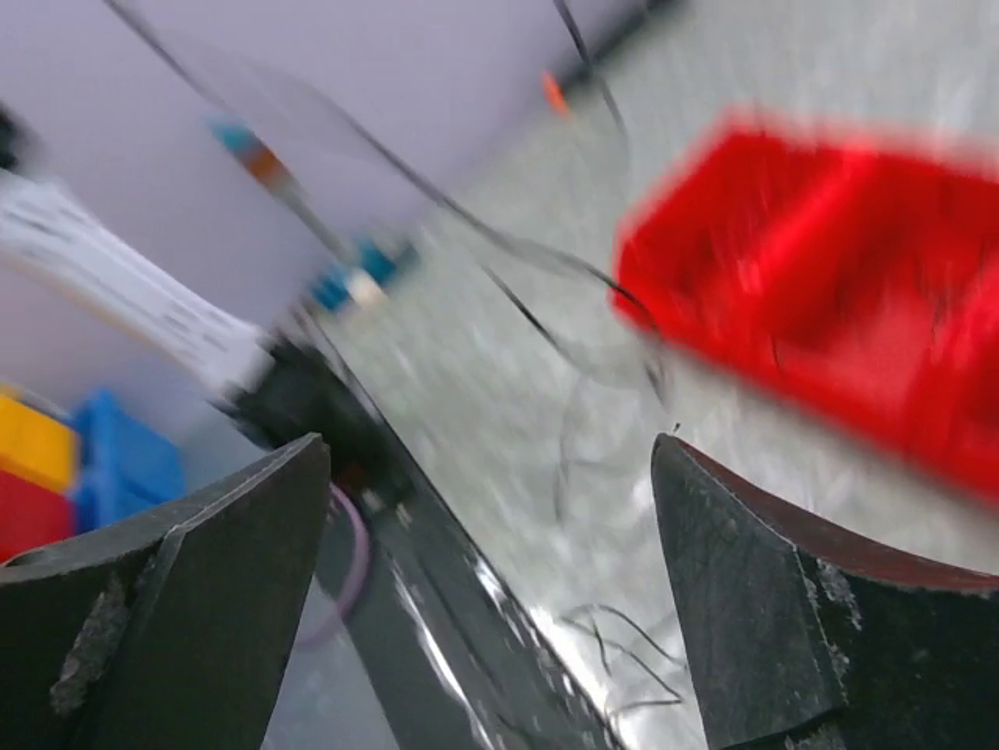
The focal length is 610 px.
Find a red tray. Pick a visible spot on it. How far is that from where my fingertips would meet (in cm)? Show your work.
Where the fingertips would meet: pixel (490, 448), depth ≈ 14.9 cm
Red tray: pixel (828, 266), depth ≈ 41.8 cm
Forward = object depth - fingertip depth = 41.8 - 14.9 = 26.9 cm
Right of the fingertips ≈ 22.2 cm
Down from the fingertips ≈ -9.1 cm
Total distance = √(forward² + right² + down²) = √(26.9² + 22.2² + (-9.1)²) = 36.0 cm
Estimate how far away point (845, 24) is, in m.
0.61
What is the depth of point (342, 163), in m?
0.75
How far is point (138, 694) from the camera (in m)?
0.07
